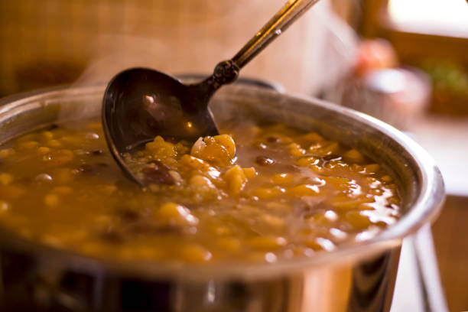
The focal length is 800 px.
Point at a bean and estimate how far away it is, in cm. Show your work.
Position in the image: (157, 173)
Edge pixels: (143, 169), (174, 181)
Size in pixels = √((174 - 143)² + (181 - 169)²) = 33 px
Physical size ≈ 1.7 cm
Distance from the camera = focal length × physical size / size in pixels = 800 × 1.7 / 33 = 41.2 cm
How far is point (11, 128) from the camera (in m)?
0.443
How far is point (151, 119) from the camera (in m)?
0.449
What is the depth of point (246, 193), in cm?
40.9
